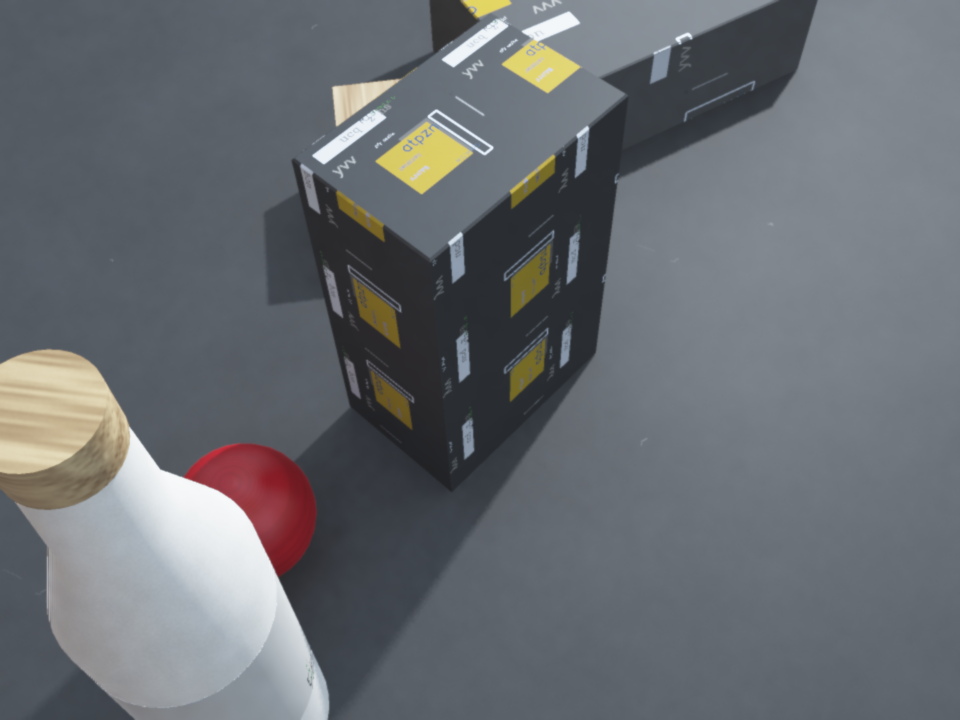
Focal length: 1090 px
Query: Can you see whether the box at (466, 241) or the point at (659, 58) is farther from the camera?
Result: point at (659, 58)
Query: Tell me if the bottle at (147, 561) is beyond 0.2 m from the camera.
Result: yes
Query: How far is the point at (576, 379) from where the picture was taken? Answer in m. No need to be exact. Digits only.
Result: 0.50
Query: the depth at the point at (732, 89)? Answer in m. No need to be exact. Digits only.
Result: 0.59
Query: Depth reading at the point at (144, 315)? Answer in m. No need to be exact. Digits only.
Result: 0.52
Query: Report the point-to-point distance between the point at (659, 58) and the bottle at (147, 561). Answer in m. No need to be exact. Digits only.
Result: 0.37
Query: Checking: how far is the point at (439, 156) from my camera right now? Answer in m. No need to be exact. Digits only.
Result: 0.36
